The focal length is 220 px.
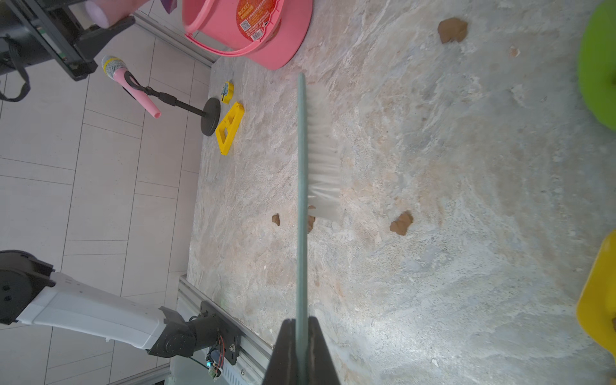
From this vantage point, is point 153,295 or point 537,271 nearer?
point 537,271

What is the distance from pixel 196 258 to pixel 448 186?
2.322ft

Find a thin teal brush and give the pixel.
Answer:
[322, 149]

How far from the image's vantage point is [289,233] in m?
0.411

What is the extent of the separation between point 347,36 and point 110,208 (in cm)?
74.2

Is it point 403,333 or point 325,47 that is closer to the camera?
point 403,333

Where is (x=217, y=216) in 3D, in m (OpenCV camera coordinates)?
(-0.237, 0.035, 0.632)

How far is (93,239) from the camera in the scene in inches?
24.04

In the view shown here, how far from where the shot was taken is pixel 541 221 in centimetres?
19.0

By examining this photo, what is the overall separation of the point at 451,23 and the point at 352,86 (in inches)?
5.21

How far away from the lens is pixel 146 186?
691mm

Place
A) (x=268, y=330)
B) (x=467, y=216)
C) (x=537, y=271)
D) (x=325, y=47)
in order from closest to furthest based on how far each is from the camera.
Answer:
1. (x=537, y=271)
2. (x=467, y=216)
3. (x=325, y=47)
4. (x=268, y=330)

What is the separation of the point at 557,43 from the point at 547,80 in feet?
0.103

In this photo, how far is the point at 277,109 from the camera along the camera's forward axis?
47.5cm

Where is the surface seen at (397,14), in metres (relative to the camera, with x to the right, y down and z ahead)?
(0.140, -0.248, 0.304)

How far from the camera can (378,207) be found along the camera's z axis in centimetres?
29.4

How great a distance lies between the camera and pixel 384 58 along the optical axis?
1.021ft

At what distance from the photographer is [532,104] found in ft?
0.663
